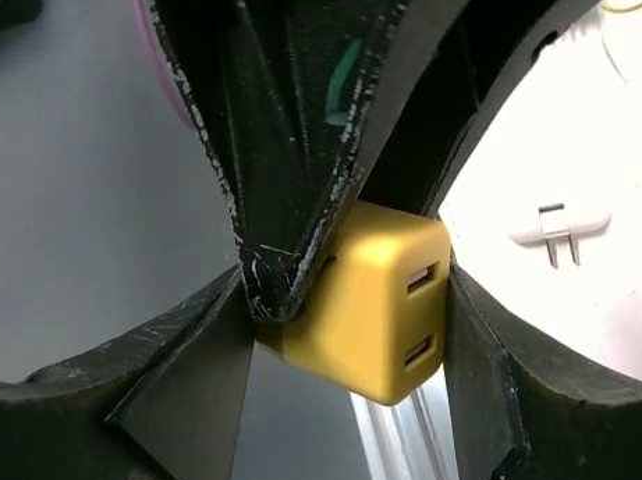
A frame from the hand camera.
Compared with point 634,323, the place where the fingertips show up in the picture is higher.
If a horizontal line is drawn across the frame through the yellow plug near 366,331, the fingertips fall above it.
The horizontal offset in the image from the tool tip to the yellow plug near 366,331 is 0.005 m to the right.
